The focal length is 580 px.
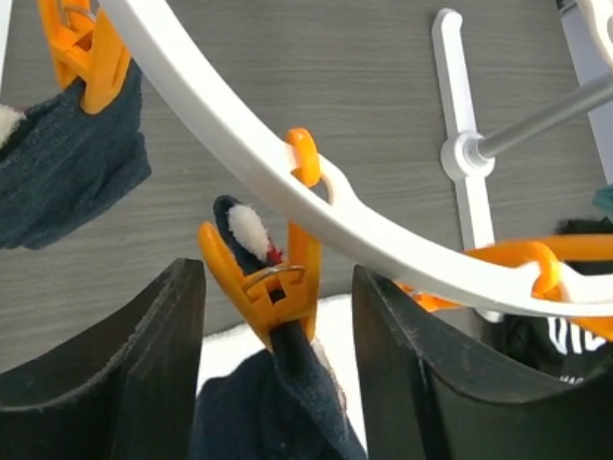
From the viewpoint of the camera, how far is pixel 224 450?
0.242 m

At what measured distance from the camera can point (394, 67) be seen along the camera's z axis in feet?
2.205

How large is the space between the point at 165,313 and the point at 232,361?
41.7 cm

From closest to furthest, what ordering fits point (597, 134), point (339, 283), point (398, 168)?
point (339, 283) → point (398, 168) → point (597, 134)

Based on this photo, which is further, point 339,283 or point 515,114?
point 515,114

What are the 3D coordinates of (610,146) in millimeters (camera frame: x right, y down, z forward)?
(420, -115, 799)

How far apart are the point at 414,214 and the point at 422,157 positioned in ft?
0.234

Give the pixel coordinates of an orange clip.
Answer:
(265, 272)

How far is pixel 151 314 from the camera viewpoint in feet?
0.334

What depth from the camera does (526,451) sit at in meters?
0.049

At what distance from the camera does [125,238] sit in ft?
1.644

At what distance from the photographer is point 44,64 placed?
0.502 metres

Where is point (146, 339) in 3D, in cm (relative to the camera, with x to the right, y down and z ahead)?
(-2.5, 1.7, 9.1)

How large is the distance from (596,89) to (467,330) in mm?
278

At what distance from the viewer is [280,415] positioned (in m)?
0.229

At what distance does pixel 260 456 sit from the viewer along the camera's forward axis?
23.3 centimetres

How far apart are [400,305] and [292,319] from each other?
4.5 cm

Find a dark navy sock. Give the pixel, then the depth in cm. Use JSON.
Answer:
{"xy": [279, 425], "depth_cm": 22.9}
